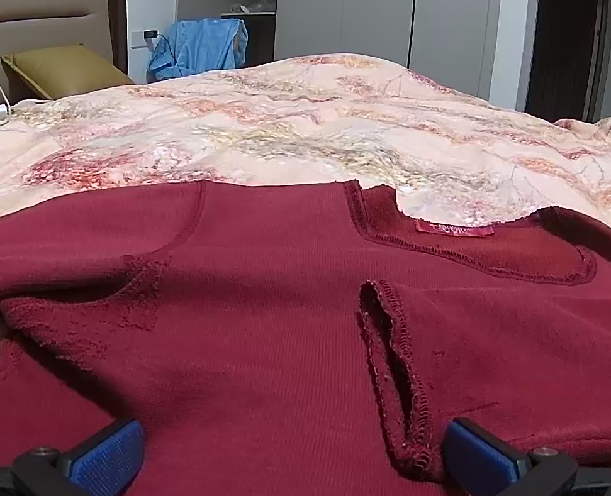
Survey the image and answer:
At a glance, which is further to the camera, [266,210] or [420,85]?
[420,85]

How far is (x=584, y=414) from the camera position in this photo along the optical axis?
0.15 m

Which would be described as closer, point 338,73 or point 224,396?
point 224,396

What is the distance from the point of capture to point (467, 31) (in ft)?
7.78

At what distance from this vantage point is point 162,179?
36.6 cm

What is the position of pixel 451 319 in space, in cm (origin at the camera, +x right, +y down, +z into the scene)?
(6.2, 2.9, 19.1)

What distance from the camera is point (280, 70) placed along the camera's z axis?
134.5cm

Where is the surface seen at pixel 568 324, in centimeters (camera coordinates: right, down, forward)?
(12.3, 3.2, 19.1)

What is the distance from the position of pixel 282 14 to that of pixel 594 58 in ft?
9.02

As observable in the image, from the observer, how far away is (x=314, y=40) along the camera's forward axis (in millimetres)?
2638

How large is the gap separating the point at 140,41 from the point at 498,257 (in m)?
2.52

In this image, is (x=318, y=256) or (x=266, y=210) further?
(x=266, y=210)

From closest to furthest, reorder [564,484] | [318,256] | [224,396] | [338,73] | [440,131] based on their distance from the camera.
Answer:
[564,484] → [224,396] → [318,256] → [440,131] → [338,73]

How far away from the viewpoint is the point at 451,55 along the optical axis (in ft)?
8.04

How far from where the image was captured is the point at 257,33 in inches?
111.06

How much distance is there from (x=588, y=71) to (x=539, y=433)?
174.59 inches

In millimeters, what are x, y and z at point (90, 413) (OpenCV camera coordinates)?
(-71, 53, 135)

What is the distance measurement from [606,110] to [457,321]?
13.557 feet

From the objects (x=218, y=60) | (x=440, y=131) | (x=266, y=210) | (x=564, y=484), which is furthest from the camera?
(x=218, y=60)

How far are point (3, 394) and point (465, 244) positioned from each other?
10.22 inches

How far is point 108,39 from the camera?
1735mm

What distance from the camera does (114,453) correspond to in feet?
0.34

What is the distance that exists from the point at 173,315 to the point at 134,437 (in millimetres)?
62
